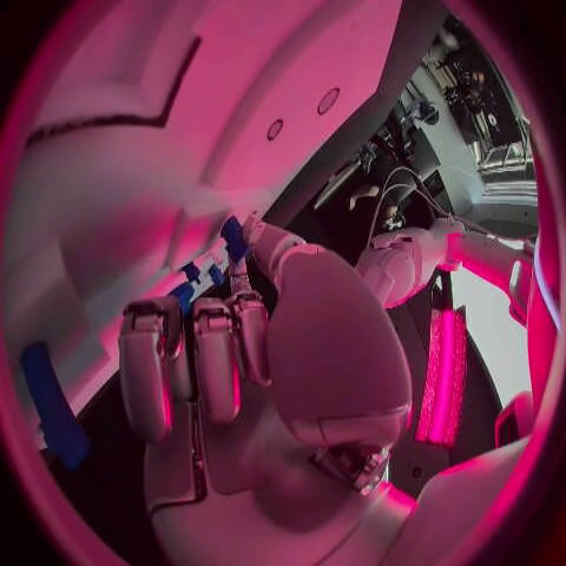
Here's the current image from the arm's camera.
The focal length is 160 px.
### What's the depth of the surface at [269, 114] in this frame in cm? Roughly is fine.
6 centimetres

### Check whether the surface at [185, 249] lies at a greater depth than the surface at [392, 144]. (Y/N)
N

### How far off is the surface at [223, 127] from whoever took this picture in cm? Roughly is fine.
6 centimetres

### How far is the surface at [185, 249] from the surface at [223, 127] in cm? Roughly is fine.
7 centimetres

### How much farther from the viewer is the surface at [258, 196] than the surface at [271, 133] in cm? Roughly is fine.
7 centimetres

